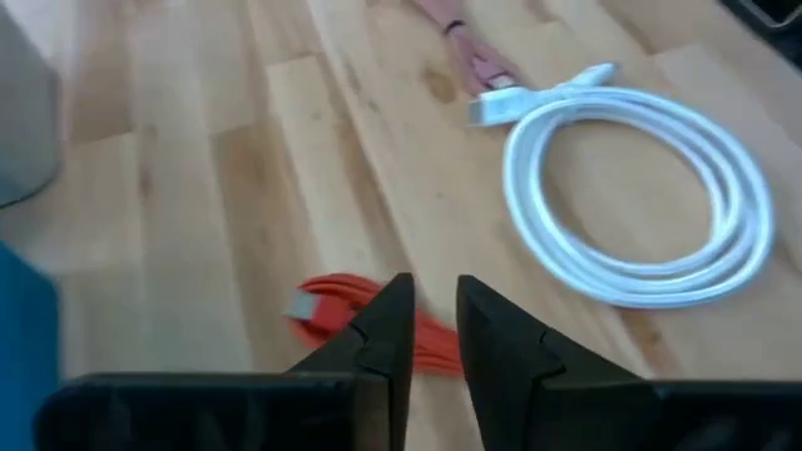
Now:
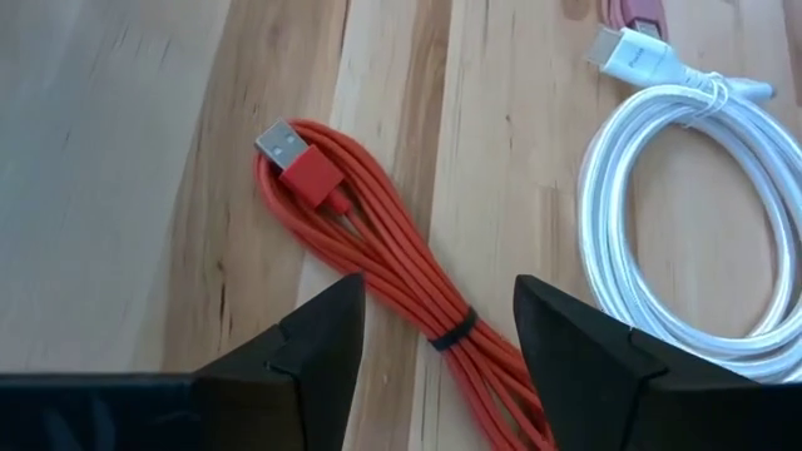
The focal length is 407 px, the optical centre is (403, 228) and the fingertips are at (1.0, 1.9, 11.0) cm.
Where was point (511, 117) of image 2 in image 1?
[442, 193]
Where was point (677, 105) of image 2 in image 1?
[549, 119]
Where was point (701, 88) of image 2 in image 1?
[559, 98]
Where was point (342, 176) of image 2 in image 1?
[349, 302]
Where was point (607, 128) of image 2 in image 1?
[506, 164]
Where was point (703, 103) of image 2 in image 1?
[566, 107]
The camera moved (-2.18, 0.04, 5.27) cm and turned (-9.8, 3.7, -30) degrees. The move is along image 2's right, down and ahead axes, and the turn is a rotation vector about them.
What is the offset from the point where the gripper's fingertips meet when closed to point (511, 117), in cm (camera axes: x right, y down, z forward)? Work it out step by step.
Match in image 1: (442, 193)
Lens distortion: small
With the camera's turn undone = (442, 193) rotated by (9.8, -3.7, 30) degrees = (448, 143)
Parallax in x = 448 - 511 = -63 px
Pixels from centre = 448 - 403 = 45 px
Depth = (focal length * move right - pixels from centre * move ahead) / parallax = (407 * (-2.18) - 45 * 5.27) / (-63) = (-887.26 - 237.15) / (-63) = -1124.41 / (-63) = 17.8 cm
Right of the camera = (x - centre x) * depth / focal length = (511 - 403) * 17.8 / 407 = 4.7 cm
Down from the camera = (y - centre y) * depth / focal length = (117 - 228) * 17.8 / 407 = -4.9 cm
Offset = (right, down, depth) - fingertips = (4.7, -4.9, 17.8) - (1.0, 1.9, 11.0) = (3.7, -6.8, 6.8) cm
Between the fingers? no
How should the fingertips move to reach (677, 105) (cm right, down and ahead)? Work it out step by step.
Match in image 1: (549, 119)
Lens distortion: small
With the camera's turn undone = (549, 119) rotated by (9.8, -3.7, 30) degrees = (580, 132)
Parallax in x = 580 - 677 = -97 px
Pixels from centre = 580 - 403 = 177 px
Depth = (focal length * move right - pixels from centre * move ahead) / parallax = (407 * (-2.18) - 177 * 5.27) / (-97) = (-887.26 - 932.79) / (-97) = -1820.05 / (-97) = 18.8 cm
Right of the camera: about 12.8 cm
Down from the camera: about -5.8 cm
Offset = (right, down, depth) - fingertips = (12.8, -5.8, 18.8) - (1.0, 1.9, 11.0) = (11.8, -7.7, 7.8) cm
Between the fingers? no
